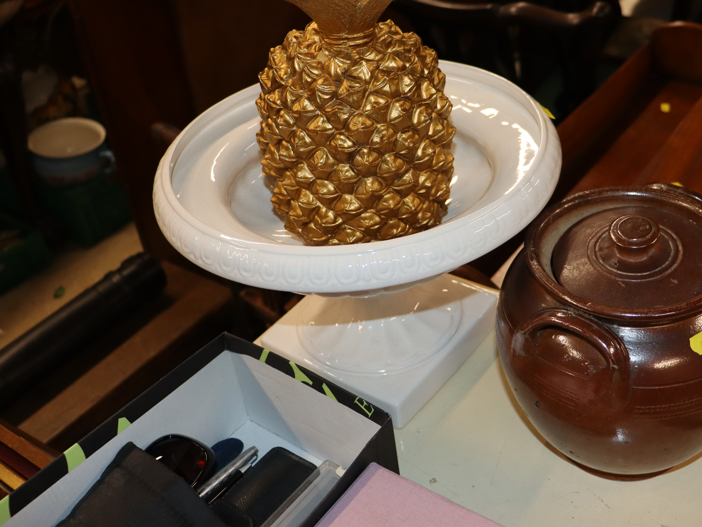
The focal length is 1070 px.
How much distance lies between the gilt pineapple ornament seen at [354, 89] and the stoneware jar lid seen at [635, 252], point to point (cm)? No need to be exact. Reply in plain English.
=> Close to 27 cm.
